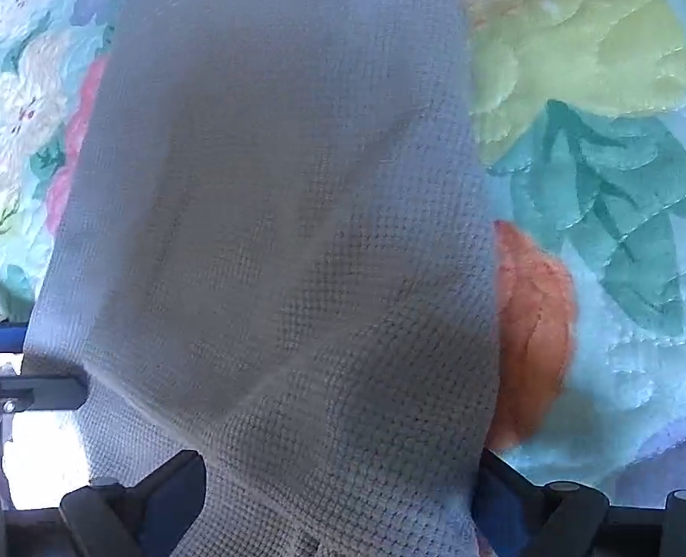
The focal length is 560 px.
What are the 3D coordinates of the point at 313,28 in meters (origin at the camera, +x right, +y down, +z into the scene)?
(-0.010, -0.089, 0.189)

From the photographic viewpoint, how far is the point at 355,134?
0.161 meters

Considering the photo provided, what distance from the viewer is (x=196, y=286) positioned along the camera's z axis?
183 millimetres

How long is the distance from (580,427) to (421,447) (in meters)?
0.049

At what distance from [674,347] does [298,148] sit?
120 millimetres

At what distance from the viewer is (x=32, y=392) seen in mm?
239

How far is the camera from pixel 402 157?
0.505 ft

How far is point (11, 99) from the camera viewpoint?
0.437 metres

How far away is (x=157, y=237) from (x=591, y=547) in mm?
210

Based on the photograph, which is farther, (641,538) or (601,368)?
(601,368)

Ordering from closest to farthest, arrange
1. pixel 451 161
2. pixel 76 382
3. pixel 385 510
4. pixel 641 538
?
pixel 641 538 < pixel 385 510 < pixel 451 161 < pixel 76 382

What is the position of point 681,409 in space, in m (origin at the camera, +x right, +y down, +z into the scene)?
(0.086, 0.031, 0.123)

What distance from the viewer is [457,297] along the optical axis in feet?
0.473

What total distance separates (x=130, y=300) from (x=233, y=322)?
9.3cm

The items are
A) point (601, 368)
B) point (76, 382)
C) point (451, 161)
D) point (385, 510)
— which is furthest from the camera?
point (76, 382)

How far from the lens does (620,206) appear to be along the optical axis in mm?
143

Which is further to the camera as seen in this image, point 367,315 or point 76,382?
point 76,382

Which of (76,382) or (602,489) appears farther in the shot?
(76,382)

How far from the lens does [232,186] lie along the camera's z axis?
18.4cm

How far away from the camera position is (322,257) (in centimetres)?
15.4

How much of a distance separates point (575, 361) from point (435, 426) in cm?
4.7

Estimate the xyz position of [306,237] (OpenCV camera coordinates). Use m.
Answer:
(-0.010, -0.012, 0.159)

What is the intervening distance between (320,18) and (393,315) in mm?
116
